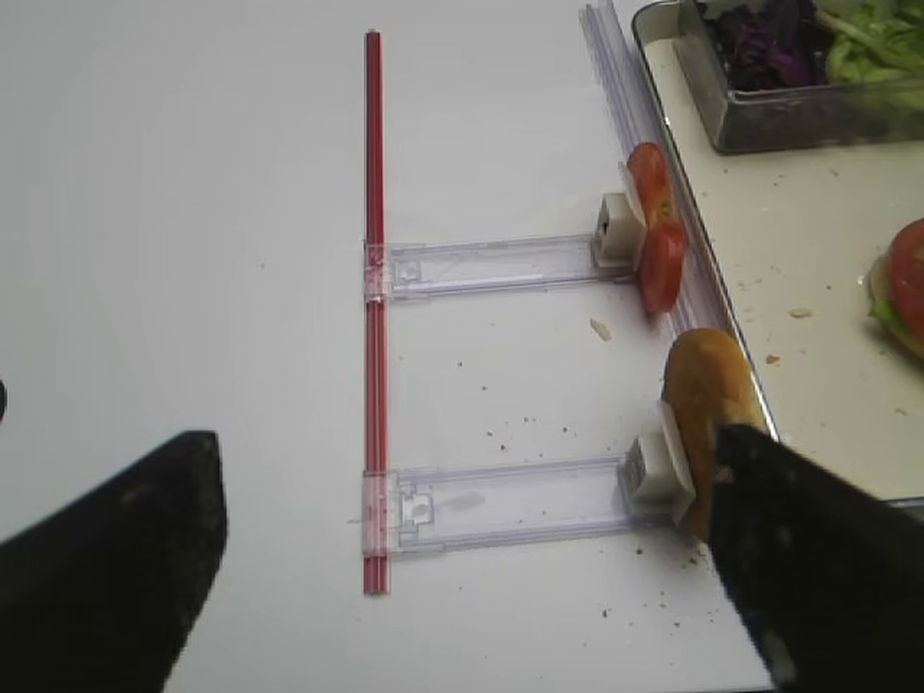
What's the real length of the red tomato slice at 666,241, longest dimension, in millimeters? 49 mm.
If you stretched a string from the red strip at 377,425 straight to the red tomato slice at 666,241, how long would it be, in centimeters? 16.7 cm.
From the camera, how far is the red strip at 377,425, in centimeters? 35.2 cm.
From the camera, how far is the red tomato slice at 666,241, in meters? 0.342 m.
